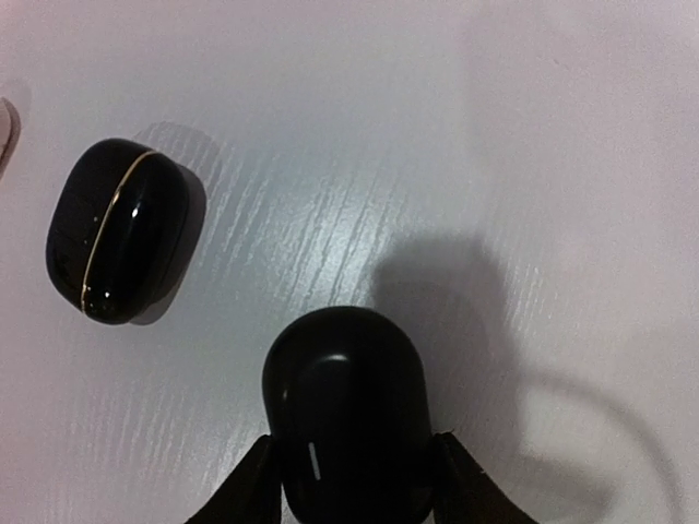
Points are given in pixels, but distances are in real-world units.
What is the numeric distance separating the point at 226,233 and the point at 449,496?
9.2cm

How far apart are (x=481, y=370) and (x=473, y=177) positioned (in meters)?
0.054

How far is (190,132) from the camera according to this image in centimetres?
10.8

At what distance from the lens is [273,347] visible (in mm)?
84

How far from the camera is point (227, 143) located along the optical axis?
0.107 metres

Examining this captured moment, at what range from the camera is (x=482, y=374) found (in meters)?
0.096

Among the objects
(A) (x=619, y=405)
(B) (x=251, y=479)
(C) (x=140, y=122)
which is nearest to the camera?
(B) (x=251, y=479)

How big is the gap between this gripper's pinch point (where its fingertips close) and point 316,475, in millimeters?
23

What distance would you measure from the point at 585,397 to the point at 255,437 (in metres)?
0.101

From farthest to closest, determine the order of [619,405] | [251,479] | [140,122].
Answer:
[140,122] → [619,405] → [251,479]

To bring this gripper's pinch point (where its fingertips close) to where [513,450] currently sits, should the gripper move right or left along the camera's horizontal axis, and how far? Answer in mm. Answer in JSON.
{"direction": "right", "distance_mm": 47}

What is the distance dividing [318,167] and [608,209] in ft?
0.293

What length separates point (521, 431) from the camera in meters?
0.093

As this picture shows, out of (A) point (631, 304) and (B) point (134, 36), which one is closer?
(A) point (631, 304)

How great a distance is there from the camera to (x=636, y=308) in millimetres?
92

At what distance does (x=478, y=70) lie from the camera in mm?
101

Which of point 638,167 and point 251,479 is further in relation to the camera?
point 638,167

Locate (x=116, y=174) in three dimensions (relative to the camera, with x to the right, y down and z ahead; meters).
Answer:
(-0.065, -0.024, 0.087)

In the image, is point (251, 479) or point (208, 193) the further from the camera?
point (208, 193)

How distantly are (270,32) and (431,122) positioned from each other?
64 mm

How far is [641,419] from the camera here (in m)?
0.089

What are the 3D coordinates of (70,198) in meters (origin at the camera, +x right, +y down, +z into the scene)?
(-0.083, -0.019, 0.088)

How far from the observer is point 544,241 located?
0.316 ft

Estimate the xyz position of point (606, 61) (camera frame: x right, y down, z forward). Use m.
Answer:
(0.091, -0.071, 0.097)

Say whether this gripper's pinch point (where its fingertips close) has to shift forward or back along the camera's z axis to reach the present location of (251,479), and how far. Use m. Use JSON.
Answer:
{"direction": "back", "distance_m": 0.024}

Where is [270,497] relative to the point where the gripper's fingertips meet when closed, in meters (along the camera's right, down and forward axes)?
(-0.021, 0.006, -0.015)

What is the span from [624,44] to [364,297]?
13.5 centimetres
